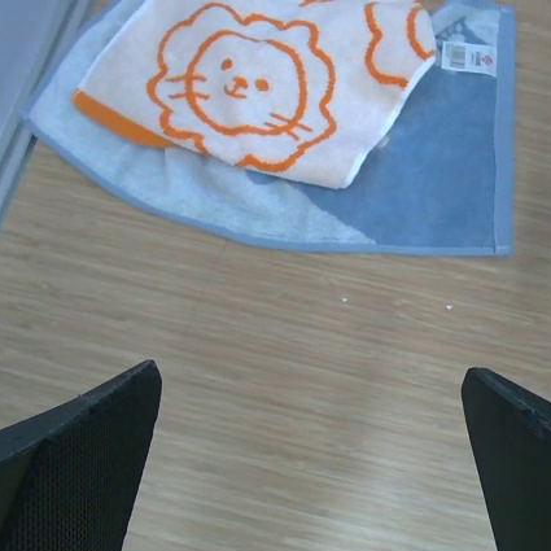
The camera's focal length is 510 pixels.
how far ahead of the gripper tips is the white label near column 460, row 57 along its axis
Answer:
37.6 cm forward.
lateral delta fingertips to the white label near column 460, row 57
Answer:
Looks like 12.1 cm right.
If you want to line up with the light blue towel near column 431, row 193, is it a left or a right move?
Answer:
Right.
